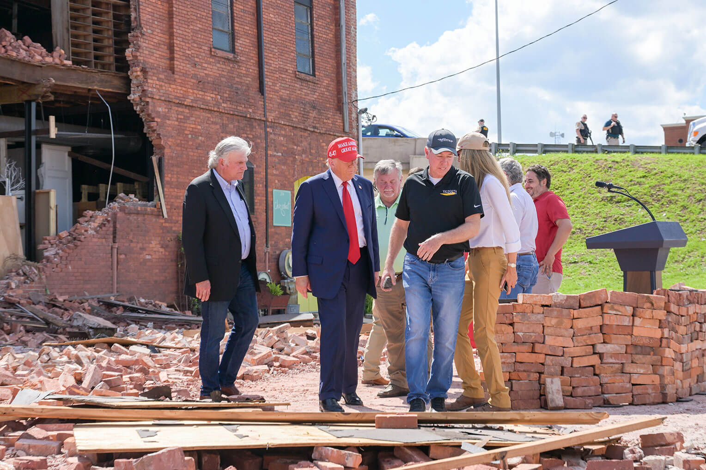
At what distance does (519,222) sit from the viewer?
20.5 ft

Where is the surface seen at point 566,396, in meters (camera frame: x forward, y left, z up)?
(5.72, -1.74, -1.31)

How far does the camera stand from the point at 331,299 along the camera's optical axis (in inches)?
199

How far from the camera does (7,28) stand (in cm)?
1675

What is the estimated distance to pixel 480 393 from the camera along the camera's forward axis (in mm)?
5344

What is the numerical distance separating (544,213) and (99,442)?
15.4ft

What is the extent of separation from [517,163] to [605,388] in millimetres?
2095

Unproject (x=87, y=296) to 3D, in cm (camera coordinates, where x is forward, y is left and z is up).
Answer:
(1287, 487, -113)

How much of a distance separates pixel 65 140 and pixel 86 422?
39.0ft

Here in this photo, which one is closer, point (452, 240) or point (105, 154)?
point (452, 240)

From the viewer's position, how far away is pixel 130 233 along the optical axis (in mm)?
13789

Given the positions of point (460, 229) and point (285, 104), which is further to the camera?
point (285, 104)

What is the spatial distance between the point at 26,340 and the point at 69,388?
18.1 ft

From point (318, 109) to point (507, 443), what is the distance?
14984 millimetres

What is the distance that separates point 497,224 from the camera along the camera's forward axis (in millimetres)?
5160

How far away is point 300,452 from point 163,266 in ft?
37.0

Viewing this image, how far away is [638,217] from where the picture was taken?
26109 millimetres

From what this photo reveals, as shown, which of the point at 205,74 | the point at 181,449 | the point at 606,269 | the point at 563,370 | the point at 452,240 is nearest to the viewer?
the point at 181,449

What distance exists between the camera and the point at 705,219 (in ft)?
83.5

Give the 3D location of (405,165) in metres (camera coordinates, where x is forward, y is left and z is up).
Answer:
(24.95, -1.86, 2.45)

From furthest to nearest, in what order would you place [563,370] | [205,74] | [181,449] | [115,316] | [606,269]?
[606,269]
[205,74]
[115,316]
[563,370]
[181,449]

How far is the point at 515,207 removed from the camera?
6.21 m

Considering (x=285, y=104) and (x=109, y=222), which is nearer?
(x=109, y=222)
